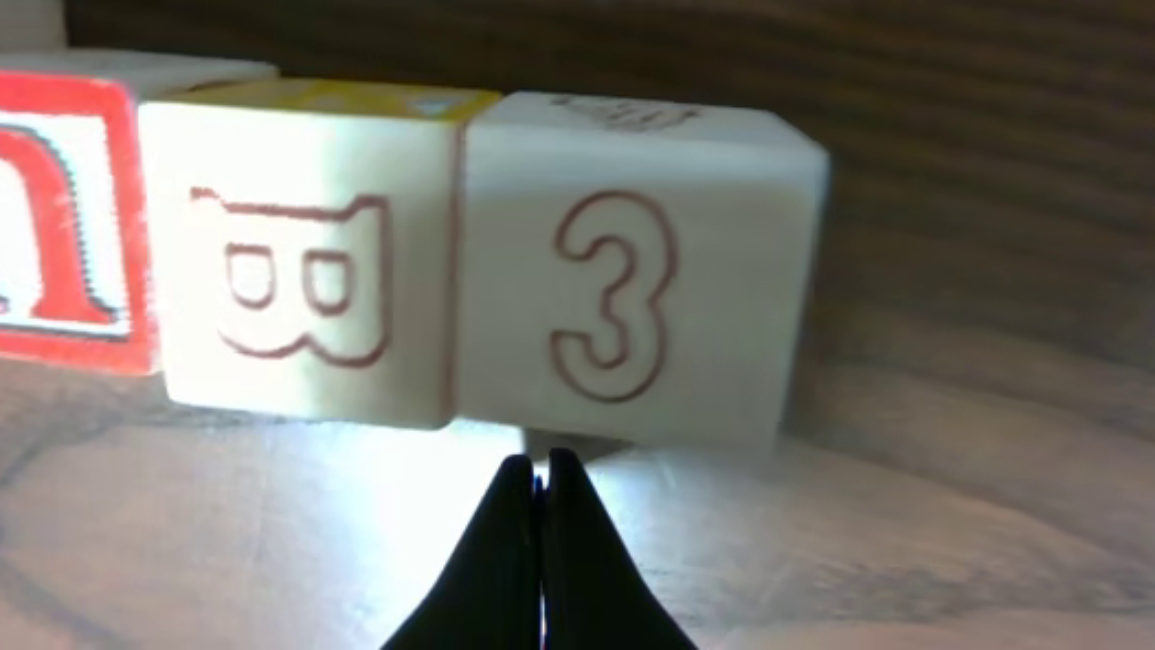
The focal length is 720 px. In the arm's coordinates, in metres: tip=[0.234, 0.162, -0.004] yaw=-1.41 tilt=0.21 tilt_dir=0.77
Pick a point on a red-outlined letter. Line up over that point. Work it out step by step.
Red-outlined letter: at (618, 220)
Where the gripper would land: (533, 474)
Error right in the image ≈ 0.010 m
Error up in the image ≈ 0.045 m
Image right, in the arm's axes = (cos(yaw), sin(yaw)) = (cos(-1.41), sin(-1.41)) = (0.160, -0.987)
Image up, in the arm's axes = (-sin(yaw), cos(yaw)) = (0.987, 0.160)
Move = error right · image right + error up · image up = 0.010 · (0.160, -0.987) + 0.045 · (0.987, 0.160) = (0.046, -0.003) m
New position = tip + move = (0.234, 0.162) + (0.046, -0.003) = (0.280, 0.159) m
Distance to move = √(0.046² + (-0.003)²) = 0.046 m
Already lined up (within 0.02 m)? 0.046 ≥ 0.02, so no
